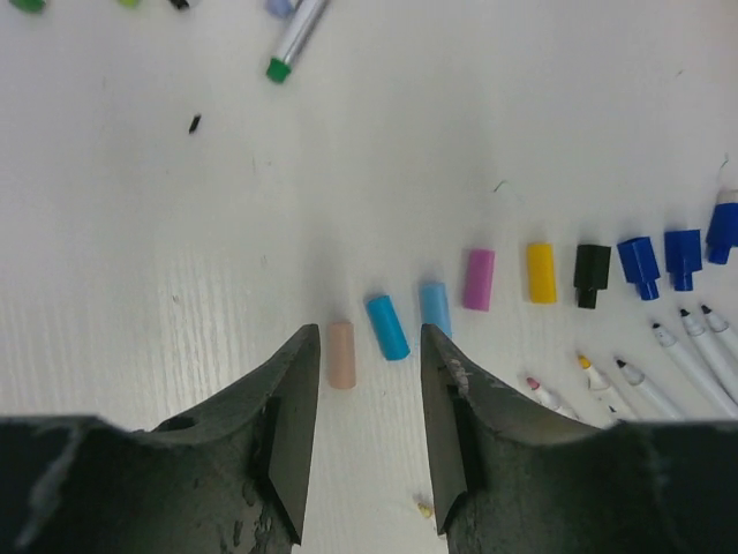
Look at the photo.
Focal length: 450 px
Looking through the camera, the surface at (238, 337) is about 21.0cm away.
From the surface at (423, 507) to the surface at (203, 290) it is 15.3cm.
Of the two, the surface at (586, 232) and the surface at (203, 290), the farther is the surface at (586, 232).
